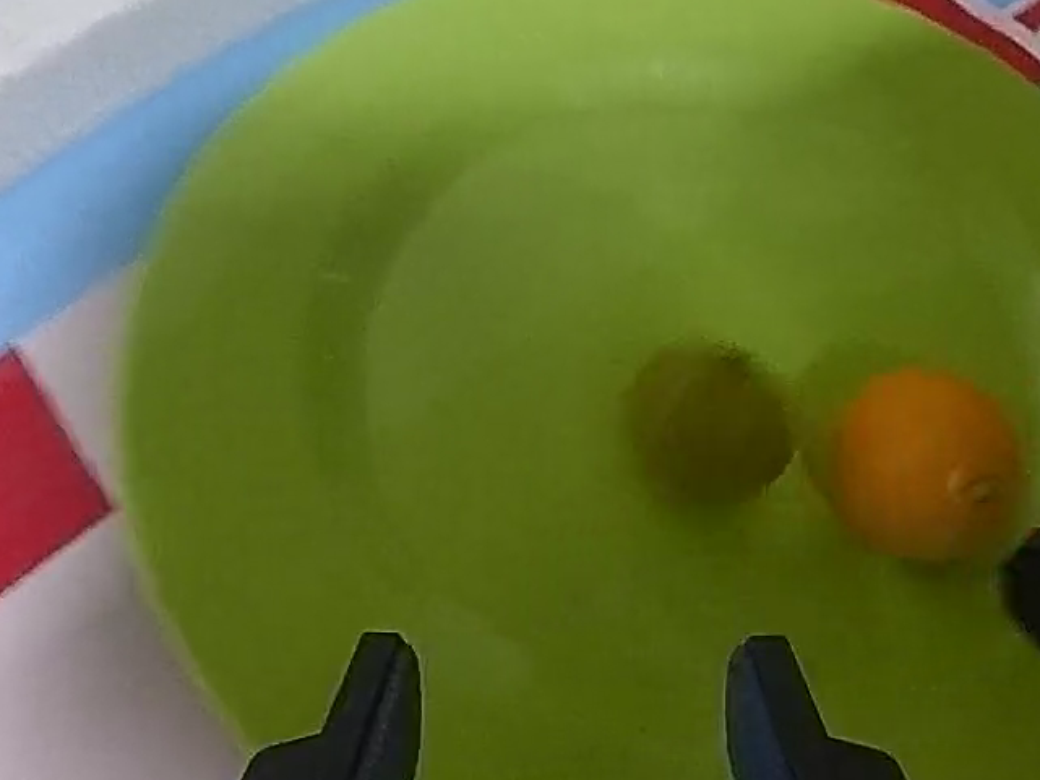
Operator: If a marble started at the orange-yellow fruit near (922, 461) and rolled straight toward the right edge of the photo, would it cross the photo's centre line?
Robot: no
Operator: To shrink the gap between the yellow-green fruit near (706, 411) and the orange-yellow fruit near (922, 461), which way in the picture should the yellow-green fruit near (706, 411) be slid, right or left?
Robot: right
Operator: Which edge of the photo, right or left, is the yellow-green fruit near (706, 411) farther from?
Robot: left
